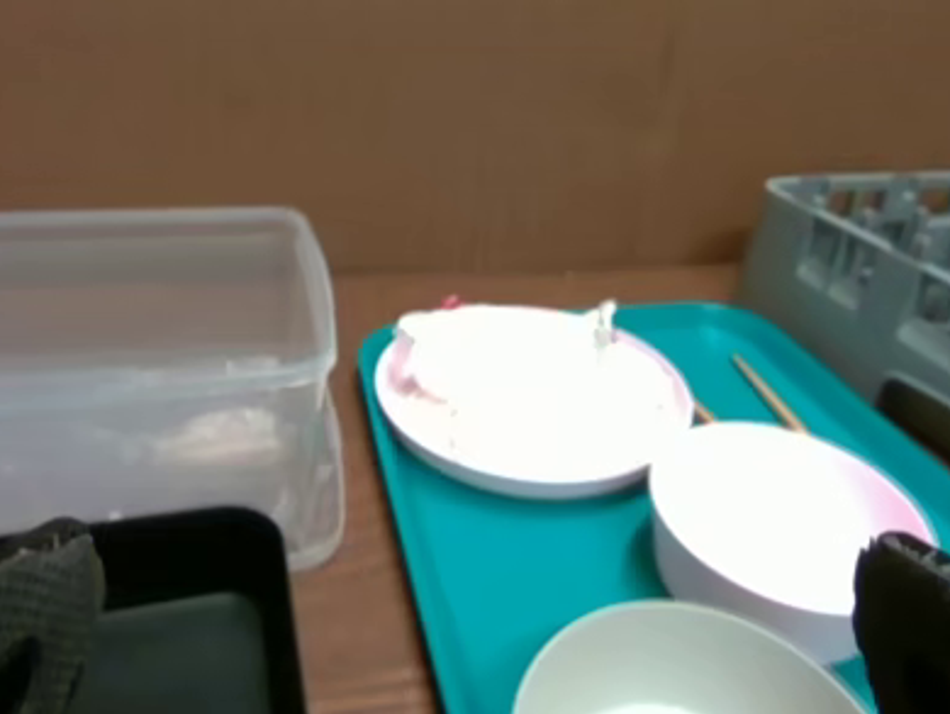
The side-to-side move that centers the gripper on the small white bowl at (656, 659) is 0.064 m to the right.
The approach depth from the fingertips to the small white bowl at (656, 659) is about 0.128 m.
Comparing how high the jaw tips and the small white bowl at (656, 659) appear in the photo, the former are higher.
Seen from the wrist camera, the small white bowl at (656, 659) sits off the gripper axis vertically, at 0.178 m down.
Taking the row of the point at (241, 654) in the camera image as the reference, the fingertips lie above it.
